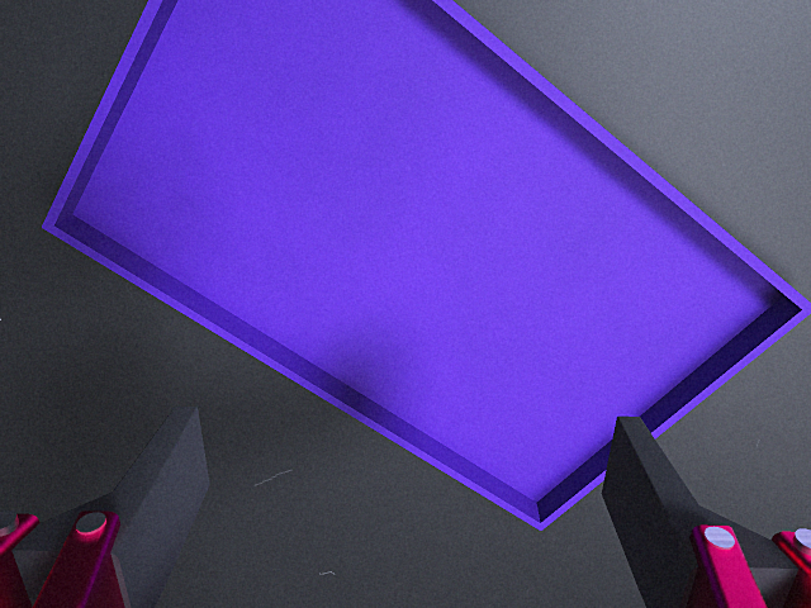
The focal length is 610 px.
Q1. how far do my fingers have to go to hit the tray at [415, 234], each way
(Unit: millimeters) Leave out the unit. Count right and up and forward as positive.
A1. 2, 12, 117

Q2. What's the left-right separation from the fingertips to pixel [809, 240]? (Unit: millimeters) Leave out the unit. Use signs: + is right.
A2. 156

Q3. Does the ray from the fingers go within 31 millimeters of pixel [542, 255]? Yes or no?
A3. no

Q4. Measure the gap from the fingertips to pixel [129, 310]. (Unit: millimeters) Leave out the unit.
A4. 179

